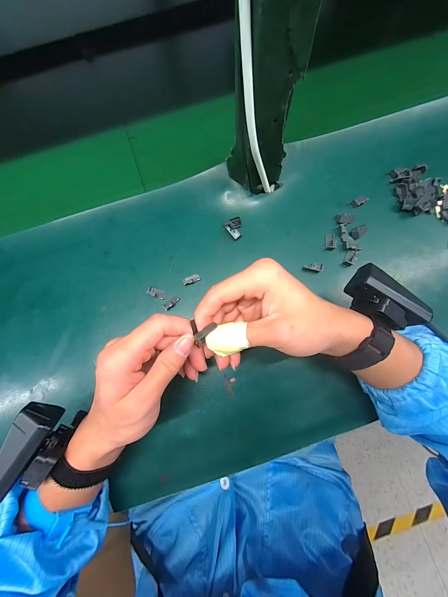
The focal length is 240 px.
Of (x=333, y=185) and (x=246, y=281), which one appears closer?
(x=246, y=281)

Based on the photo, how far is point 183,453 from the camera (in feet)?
0.88

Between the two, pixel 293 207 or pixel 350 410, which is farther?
pixel 293 207

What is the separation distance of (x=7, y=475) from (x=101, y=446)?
0.07 m

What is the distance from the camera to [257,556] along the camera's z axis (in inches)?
12.75

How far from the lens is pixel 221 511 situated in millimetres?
378

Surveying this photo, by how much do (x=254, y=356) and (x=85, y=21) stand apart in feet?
2.53

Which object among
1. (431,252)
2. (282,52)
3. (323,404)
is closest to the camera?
(282,52)

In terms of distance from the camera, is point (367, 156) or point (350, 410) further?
point (367, 156)

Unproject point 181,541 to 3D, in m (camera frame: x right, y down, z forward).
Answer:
(-0.069, 0.396, 0.383)

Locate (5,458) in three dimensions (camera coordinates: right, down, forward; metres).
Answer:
(-0.175, 0.128, 0.189)

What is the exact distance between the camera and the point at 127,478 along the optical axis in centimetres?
25.8

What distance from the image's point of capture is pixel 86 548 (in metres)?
0.22

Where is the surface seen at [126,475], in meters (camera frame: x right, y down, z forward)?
(-0.107, 0.194, 0.258)

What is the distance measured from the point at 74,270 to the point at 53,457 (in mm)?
210

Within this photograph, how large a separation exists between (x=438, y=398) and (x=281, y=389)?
0.456 ft

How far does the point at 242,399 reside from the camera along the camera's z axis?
10.85 inches

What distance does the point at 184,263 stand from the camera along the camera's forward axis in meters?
0.30

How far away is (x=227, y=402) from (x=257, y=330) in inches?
5.20

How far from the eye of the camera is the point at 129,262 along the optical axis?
0.31 m

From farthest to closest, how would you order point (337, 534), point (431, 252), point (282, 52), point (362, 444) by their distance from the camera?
point (362, 444)
point (337, 534)
point (431, 252)
point (282, 52)

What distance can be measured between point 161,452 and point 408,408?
0.837 feet

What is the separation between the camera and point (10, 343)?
294 millimetres
